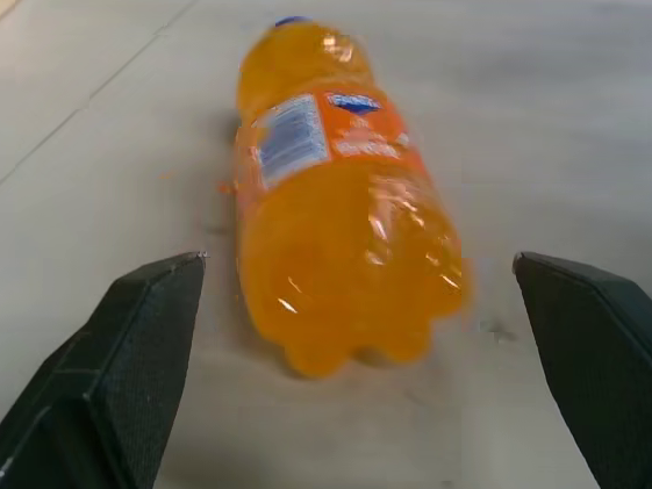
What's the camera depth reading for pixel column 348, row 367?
The camera is 12.2 centimetres from pixel column 348, row 367.

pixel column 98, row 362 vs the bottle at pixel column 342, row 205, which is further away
That would be the bottle at pixel column 342, row 205.

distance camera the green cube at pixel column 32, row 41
I can't see the green cube here.

